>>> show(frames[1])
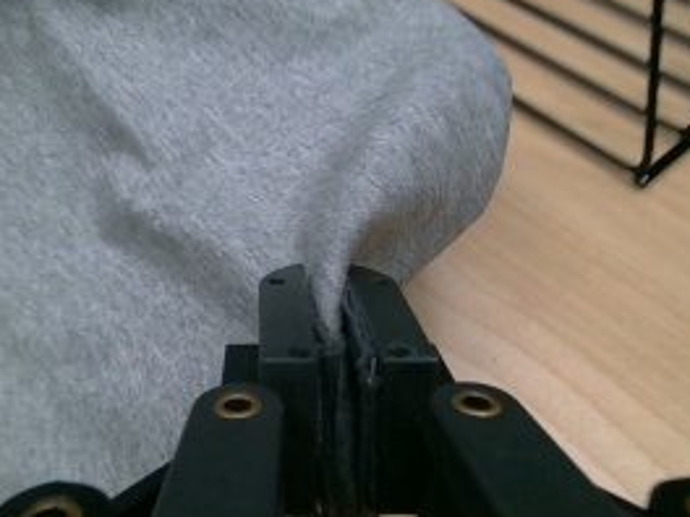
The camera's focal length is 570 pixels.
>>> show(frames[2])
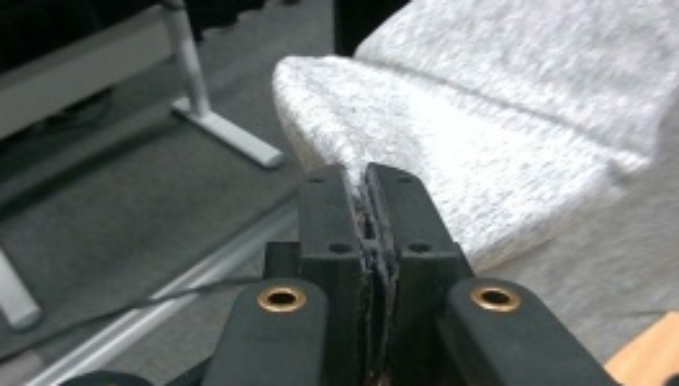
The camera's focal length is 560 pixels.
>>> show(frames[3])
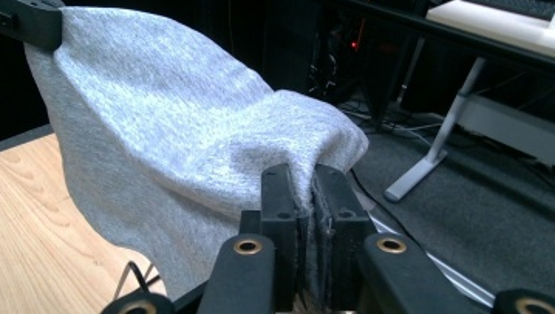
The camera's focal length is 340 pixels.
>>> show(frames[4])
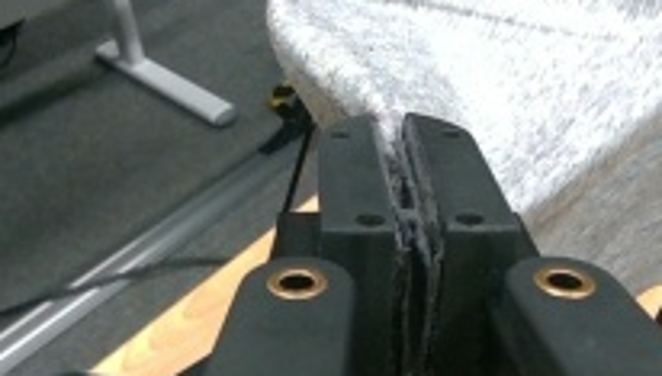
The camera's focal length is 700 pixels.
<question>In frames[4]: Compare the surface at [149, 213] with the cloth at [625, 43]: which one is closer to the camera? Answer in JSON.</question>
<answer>{"estimate": "cloth at [625, 43]"}</answer>
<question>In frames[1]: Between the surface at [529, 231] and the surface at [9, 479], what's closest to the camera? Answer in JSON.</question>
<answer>{"estimate": "surface at [9, 479]"}</answer>
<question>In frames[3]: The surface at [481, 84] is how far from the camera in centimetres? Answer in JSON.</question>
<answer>{"estimate_cm": 144.7}</answer>
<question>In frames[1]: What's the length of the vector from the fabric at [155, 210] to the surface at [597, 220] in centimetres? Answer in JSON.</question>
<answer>{"estimate_cm": 15.4}</answer>
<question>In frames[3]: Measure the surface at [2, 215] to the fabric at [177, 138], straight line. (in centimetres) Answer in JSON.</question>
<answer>{"estimate_cm": 39.2}</answer>
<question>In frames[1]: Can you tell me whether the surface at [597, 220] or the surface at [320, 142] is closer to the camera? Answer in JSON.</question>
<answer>{"estimate": "surface at [320, 142]"}</answer>
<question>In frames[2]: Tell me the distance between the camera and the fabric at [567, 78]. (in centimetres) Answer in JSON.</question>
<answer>{"estimate_cm": 17.6}</answer>
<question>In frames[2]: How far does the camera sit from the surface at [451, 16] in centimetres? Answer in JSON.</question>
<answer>{"estimate_cm": 18.9}</answer>
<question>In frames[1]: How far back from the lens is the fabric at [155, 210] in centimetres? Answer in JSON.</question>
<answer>{"estimate_cm": 16.0}</answer>
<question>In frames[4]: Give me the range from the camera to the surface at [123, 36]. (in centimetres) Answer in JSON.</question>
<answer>{"estimate_cm": 176.9}</answer>
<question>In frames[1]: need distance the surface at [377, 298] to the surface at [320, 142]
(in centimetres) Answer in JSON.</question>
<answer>{"estimate_cm": 7.4}</answer>
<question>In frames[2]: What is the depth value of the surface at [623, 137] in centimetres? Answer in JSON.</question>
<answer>{"estimate_cm": 17.1}</answer>
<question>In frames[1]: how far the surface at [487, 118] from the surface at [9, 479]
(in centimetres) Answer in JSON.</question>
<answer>{"estimate_cm": 14.4}</answer>
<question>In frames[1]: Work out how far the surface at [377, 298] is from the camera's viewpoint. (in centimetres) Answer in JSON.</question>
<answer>{"estimate_cm": 9.3}</answer>
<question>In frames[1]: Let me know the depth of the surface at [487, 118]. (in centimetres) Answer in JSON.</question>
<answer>{"estimate_cm": 13.4}</answer>
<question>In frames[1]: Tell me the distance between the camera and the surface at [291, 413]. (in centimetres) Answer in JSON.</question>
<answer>{"estimate_cm": 7.6}</answer>
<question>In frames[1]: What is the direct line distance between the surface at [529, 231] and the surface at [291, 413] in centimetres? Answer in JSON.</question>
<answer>{"estimate_cm": 15.4}</answer>
